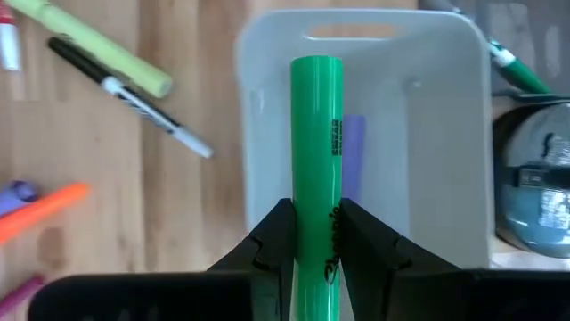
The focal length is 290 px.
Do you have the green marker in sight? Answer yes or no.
yes

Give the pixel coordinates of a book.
not visible

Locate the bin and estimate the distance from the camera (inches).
(445, 134), 7.4 in

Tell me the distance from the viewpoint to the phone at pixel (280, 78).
phone not found

